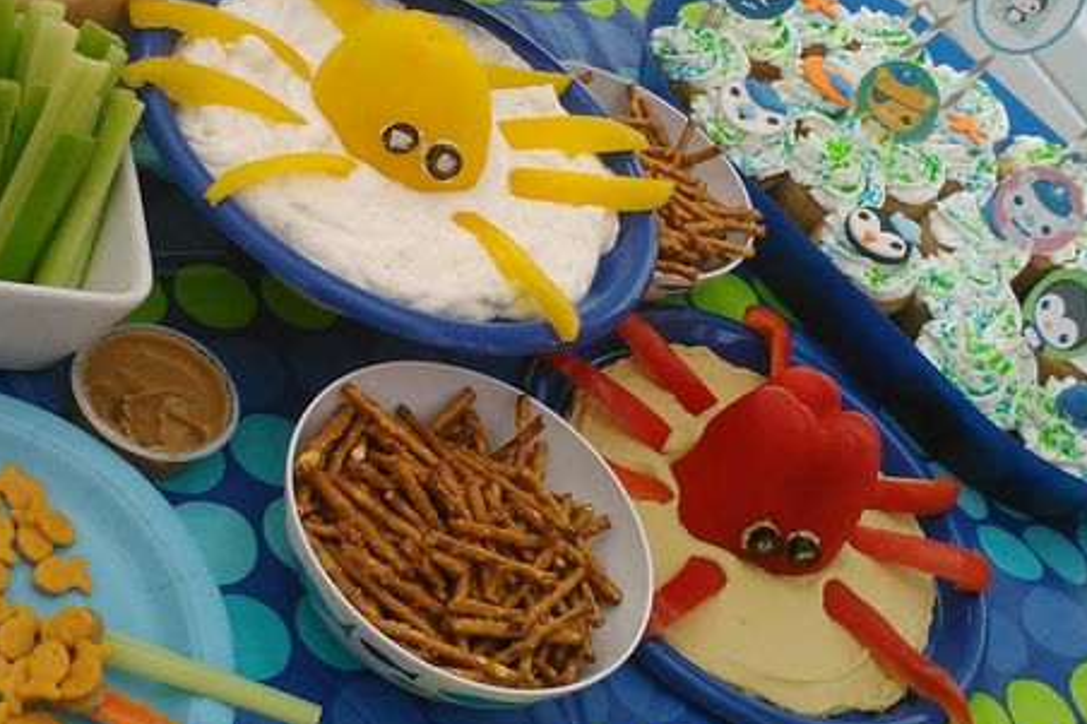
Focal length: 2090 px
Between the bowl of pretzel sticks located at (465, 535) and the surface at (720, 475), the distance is 14cm.
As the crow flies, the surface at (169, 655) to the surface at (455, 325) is 18cm.
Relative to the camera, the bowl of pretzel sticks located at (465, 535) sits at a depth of 82cm.
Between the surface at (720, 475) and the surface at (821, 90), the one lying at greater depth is the surface at (821, 90).
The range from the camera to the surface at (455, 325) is 83cm.
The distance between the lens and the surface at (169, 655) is 73cm.
